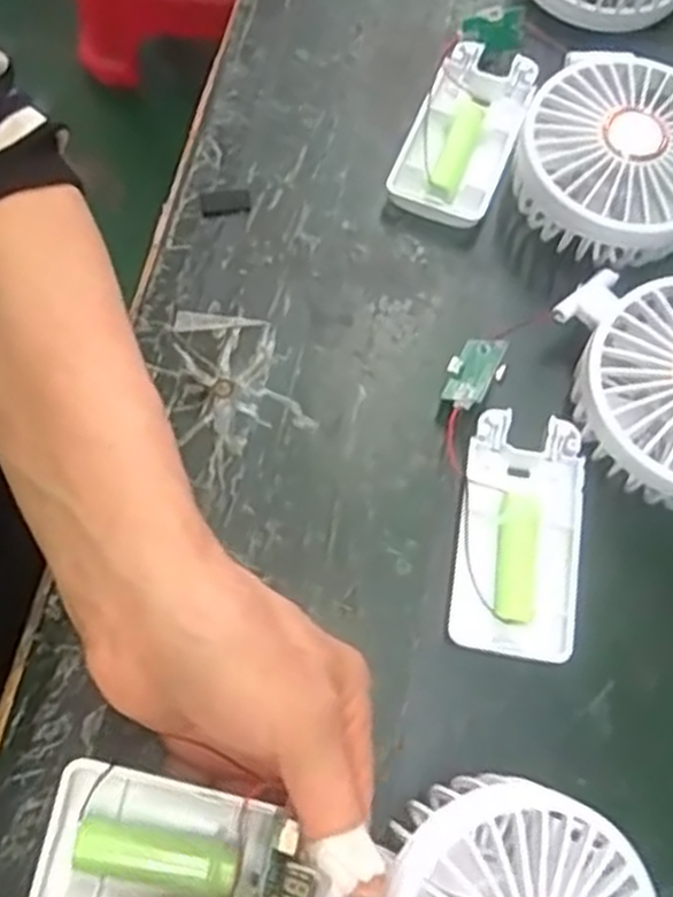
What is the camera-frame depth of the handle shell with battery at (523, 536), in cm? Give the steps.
Opposite edges: (552, 416), (524, 660)
True span across the line of sight ≈ 9.4 cm
Span in pixels = √((552 − 524)² + (660 − 416)²) = 246 px
Focal length ≈ 910 px
Distance from the camera = focal length × true span ÷ span in pixels = 910 × 9.4 ÷ 246 = 34.8 cm
